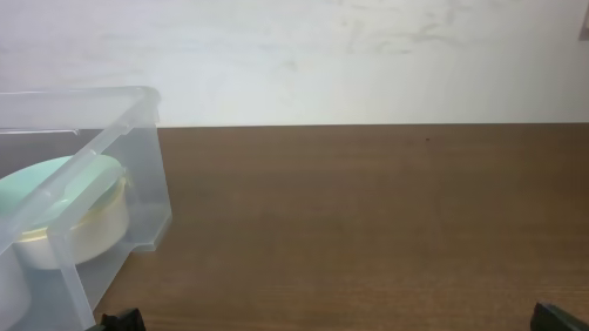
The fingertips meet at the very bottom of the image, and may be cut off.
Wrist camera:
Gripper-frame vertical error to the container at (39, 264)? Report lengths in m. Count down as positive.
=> 0.071
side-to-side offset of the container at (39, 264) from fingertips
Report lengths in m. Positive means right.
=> -0.183
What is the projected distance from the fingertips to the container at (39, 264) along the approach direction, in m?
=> 0.123
